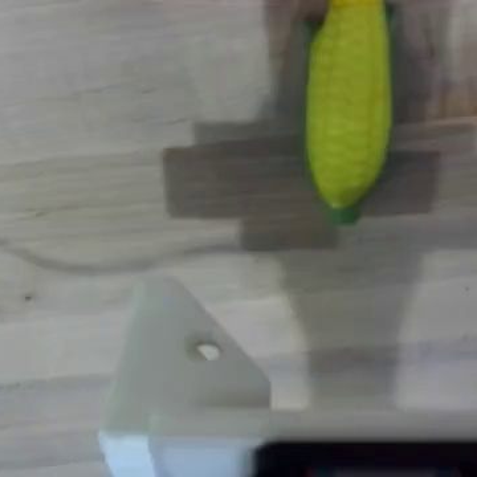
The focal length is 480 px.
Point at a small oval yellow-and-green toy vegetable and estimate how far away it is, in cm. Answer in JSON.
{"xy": [349, 106], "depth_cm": 18.3}
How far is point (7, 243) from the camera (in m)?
0.233
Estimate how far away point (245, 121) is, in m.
0.211
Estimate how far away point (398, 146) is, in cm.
21.8
